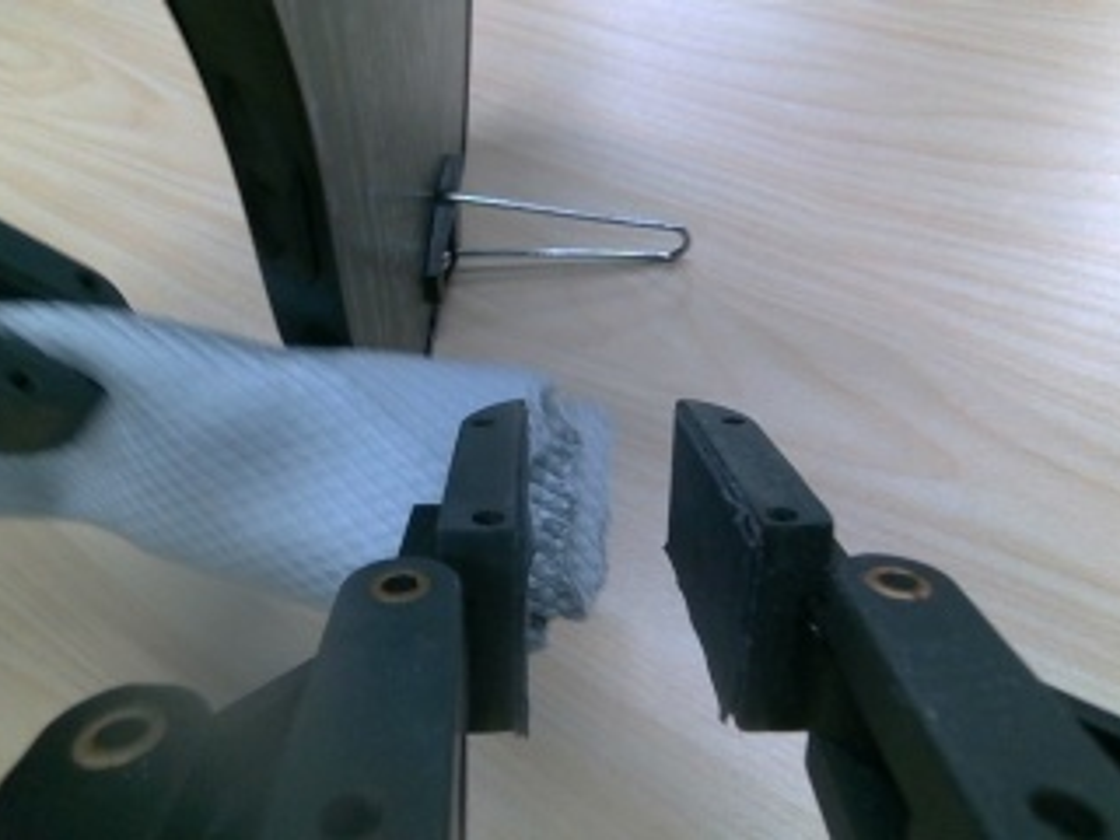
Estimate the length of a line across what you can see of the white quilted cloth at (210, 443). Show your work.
Physical size ~ 3.9 cm
Endpoints: (193, 564), (226, 338)
Apparent size = sqrt((226 - 193)**2 + (564 - 338)**2) = 228 px
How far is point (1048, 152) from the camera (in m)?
0.233
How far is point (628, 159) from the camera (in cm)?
25.6
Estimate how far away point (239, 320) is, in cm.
24.0
